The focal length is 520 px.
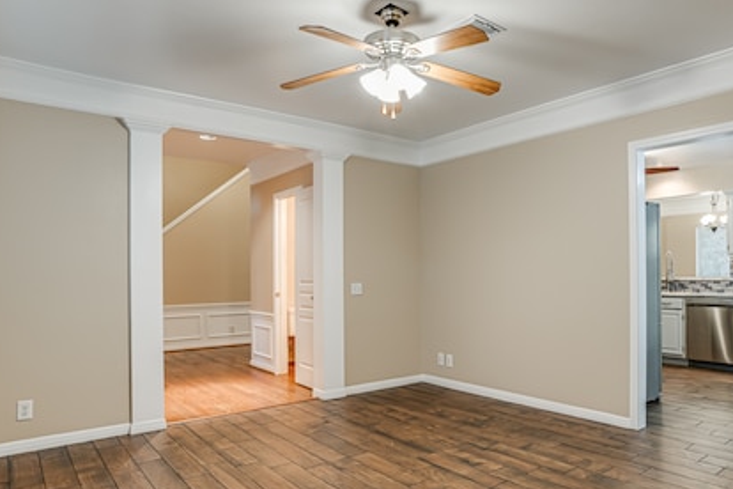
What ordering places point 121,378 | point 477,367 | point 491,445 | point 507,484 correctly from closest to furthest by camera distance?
point 507,484 → point 491,445 → point 121,378 → point 477,367

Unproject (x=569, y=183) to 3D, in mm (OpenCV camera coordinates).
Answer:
(1763, -529, 4367)

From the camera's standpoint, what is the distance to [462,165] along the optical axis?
547cm

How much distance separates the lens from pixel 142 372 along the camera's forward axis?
436 centimetres

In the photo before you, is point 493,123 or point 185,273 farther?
point 185,273

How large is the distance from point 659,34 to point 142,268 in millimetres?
4063

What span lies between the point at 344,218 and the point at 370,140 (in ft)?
2.92

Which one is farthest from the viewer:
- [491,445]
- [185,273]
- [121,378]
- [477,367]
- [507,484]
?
[185,273]

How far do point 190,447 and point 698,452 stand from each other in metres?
3.60

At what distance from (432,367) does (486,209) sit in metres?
1.88

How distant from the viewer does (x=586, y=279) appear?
4.18m

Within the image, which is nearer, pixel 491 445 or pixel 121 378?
pixel 491 445

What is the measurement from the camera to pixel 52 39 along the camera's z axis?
3.61m

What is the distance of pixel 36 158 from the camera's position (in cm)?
413

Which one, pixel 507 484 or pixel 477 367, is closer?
pixel 507 484

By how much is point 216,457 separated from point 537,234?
3.17 meters

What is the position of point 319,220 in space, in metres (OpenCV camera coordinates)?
(-0.44, -0.23, 5.38)

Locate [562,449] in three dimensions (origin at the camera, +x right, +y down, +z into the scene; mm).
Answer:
(1371, 1434, 3423)

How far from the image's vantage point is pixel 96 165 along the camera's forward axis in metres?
4.33

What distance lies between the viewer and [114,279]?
4328 mm

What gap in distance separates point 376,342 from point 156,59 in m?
3.24

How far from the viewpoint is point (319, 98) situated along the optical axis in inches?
178

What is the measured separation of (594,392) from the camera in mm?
4058
